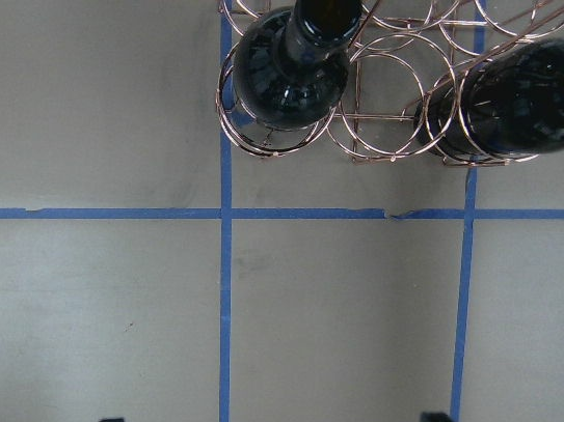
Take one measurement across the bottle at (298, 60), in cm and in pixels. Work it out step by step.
True span ~ 6.7 cm
Edges: (238, 47), (348, 71)
Span in pixels = sqrt((348 - 238)**2 + (71 - 47)**2) = 113 px
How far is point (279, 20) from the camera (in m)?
0.272
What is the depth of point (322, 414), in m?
0.491
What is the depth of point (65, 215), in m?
0.457
